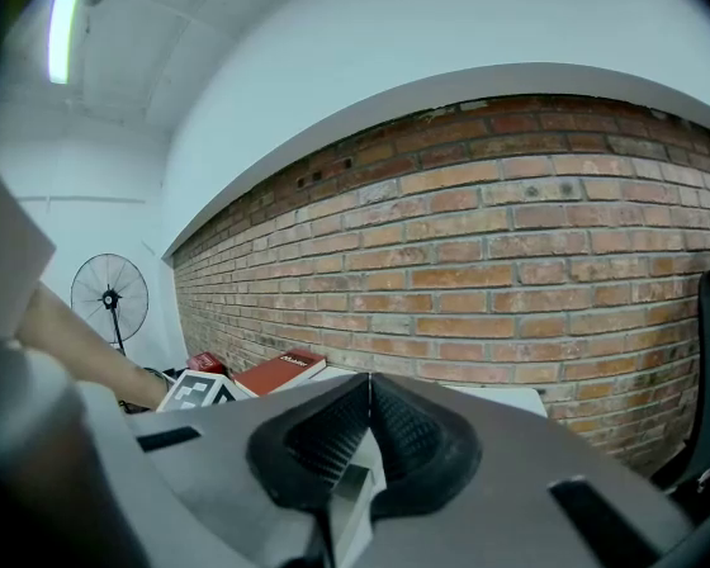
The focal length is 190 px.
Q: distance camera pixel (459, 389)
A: 39.2 centimetres
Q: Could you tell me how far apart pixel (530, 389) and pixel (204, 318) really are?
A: 177.1 centimetres
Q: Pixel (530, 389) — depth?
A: 30.2 centimetres
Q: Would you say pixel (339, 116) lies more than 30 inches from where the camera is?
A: Nope
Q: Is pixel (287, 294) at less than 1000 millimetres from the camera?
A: Yep
